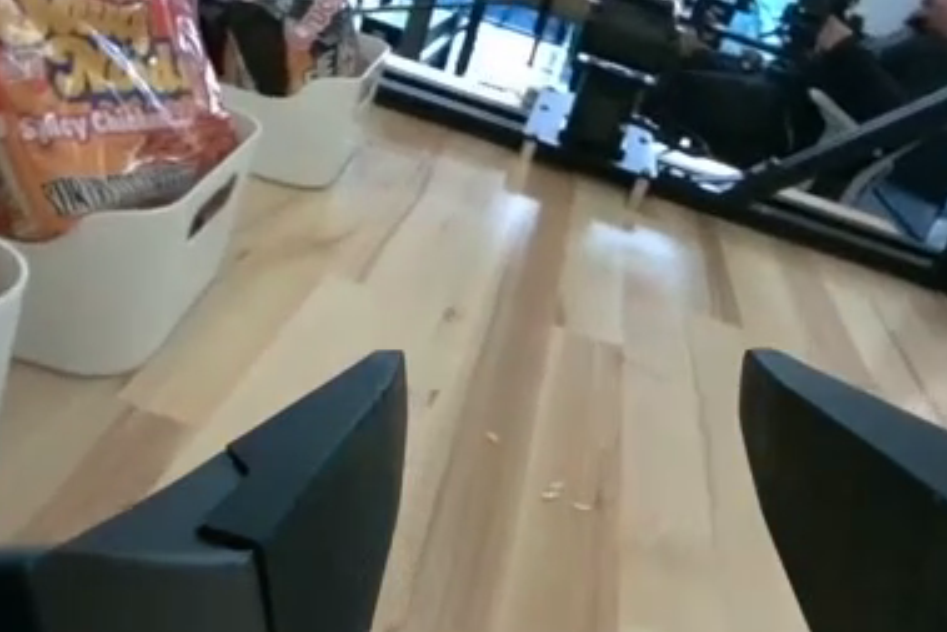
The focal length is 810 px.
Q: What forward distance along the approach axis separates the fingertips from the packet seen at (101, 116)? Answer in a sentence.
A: Projected onto the approach axis, the distance from the fingertips to the packet seen at (101, 116) comes to 20.9 centimetres.
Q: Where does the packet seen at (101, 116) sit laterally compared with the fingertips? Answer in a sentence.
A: Laterally, the packet seen at (101, 116) lies away from the gripper tips by 16.3 centimetres to the left.
